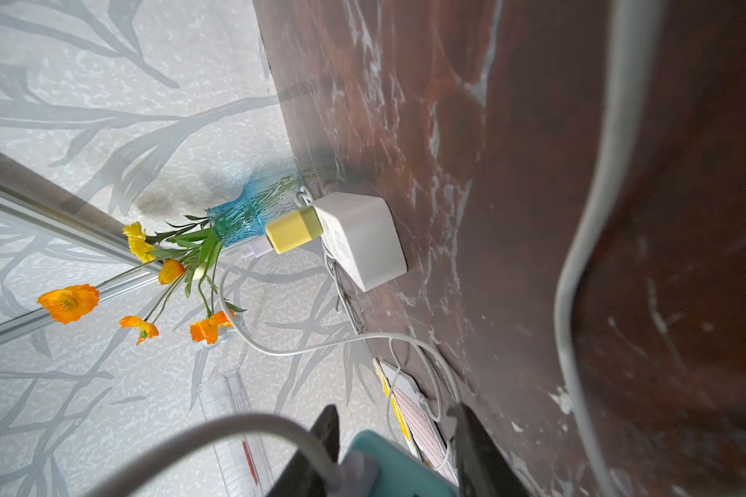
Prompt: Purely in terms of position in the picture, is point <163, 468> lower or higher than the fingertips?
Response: lower

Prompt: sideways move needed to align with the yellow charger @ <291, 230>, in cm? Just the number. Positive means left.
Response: 9.5

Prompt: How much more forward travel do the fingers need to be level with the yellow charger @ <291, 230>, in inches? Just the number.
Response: 6.8

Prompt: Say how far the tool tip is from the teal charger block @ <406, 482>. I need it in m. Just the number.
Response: 0.018

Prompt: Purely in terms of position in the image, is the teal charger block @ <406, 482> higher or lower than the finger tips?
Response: lower

